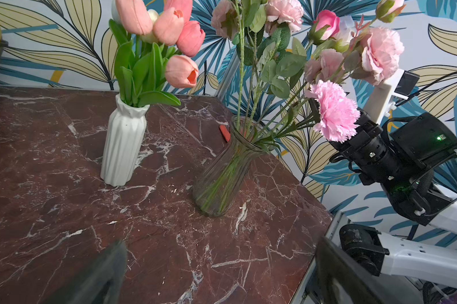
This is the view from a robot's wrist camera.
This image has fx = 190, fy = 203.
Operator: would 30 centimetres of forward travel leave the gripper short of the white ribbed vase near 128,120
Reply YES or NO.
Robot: NO
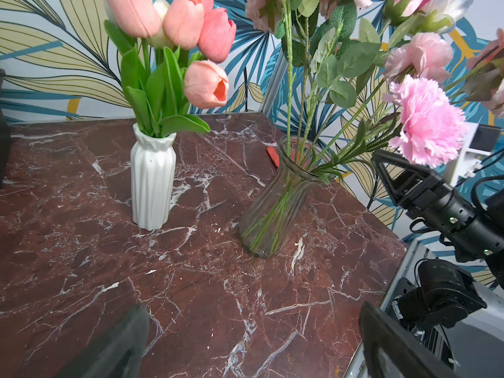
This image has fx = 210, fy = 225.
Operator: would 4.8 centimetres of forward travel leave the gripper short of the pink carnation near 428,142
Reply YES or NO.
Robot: YES
